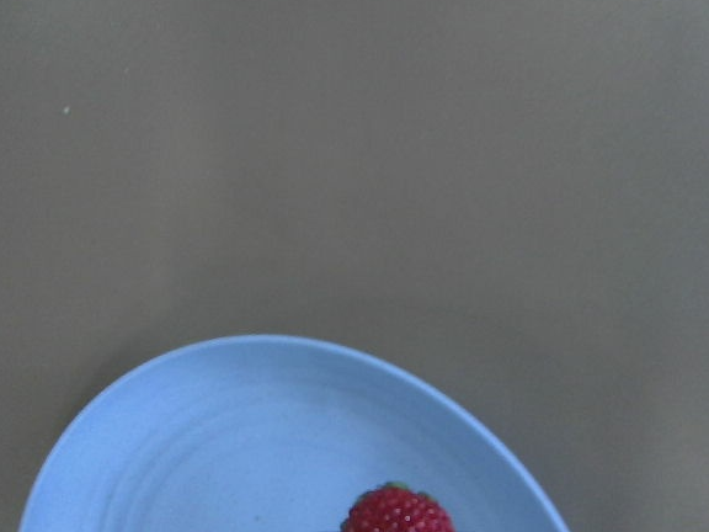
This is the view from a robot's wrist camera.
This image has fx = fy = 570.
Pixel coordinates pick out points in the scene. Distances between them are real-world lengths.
The straight-line distance between point [334, 347] and point [154, 362] is 7.0 cm.
The straight-line distance between point [677, 419] and point [682, 58] is 12.5 cm.
The straight-line distance between point [676, 124] and point [72, 59] is 25.4 cm.
Ranking point [72, 59] and point [334, 347] by depth, the farther comes out as point [72, 59].
From the look of it, point [154, 362] is 21.5 cm from the camera.
From the viewpoint of this photo, point [544, 214] is 20.9 cm away.
